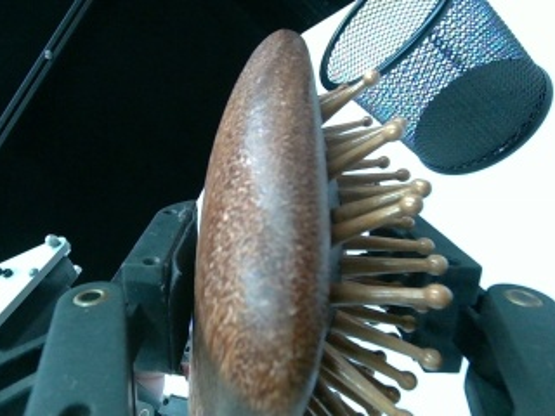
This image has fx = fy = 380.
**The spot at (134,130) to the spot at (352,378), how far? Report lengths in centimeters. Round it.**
134 centimeters

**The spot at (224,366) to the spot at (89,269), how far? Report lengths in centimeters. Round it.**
133 centimeters

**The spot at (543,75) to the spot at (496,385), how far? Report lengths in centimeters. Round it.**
22 centimeters

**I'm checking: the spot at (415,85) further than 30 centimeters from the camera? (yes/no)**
No

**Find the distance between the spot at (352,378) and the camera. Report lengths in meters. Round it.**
0.07 meters

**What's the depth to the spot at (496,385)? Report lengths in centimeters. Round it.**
7 centimeters

